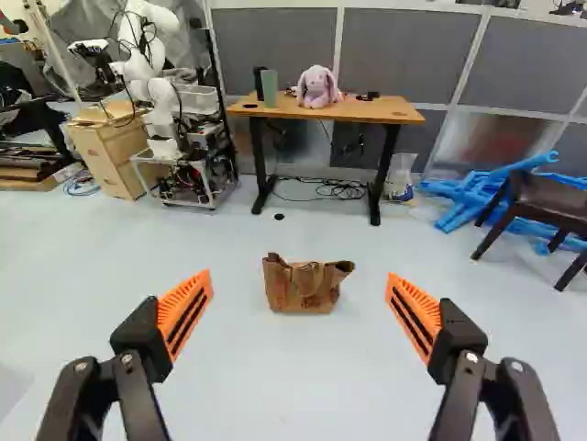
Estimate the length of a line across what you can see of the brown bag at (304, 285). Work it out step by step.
Actual span ≈ 33.6 cm
Opposite edges: (265, 281), (338, 289)
Span in the image = √((338 − 265)² + (289 − 281)²) = 73 px
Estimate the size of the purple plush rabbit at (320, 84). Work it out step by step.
Actual span ≈ 22.9 cm
Opposite edges: (297, 93), (335, 80)
Span in the image = √((335 − 297)² + (93 − 80)²) = 40 px
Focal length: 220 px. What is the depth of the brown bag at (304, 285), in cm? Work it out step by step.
Depth = focal length × actual span / span in the image = 220 × 33.6 / 73 = 101.3 cm
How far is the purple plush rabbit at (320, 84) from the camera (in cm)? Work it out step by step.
Depth = focal length × actual span / span in the image = 220 × 22.9 / 40 = 126.0 cm
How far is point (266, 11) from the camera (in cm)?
138.5
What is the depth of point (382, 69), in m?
1.510
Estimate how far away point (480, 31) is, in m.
1.323
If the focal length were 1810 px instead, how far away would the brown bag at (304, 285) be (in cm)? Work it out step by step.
Depth = focal length × actual span / span in the image = 1810 × 33.6 / 73 = 833.1 cm
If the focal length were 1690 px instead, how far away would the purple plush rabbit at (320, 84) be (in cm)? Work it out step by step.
Depth = focal length × actual span / span in the image = 1690 × 22.9 / 40 = 967.5 cm
